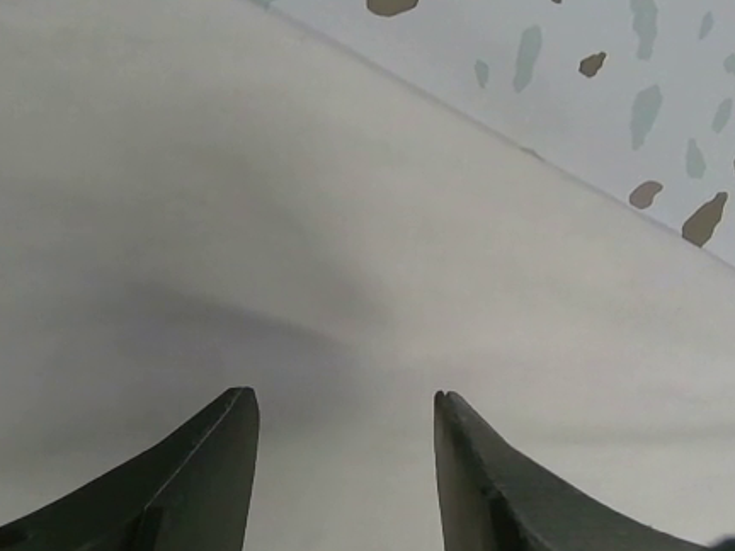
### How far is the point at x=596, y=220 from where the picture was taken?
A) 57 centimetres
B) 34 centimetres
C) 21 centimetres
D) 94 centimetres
C) 21 centimetres

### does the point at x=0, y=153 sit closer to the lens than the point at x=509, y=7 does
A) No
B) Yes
B) Yes

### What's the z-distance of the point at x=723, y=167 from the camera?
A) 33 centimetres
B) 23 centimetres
B) 23 centimetres

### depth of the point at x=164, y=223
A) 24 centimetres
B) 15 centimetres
B) 15 centimetres

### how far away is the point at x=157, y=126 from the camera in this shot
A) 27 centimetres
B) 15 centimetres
B) 15 centimetres

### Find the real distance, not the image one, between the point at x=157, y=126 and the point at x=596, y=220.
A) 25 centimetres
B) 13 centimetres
B) 13 centimetres

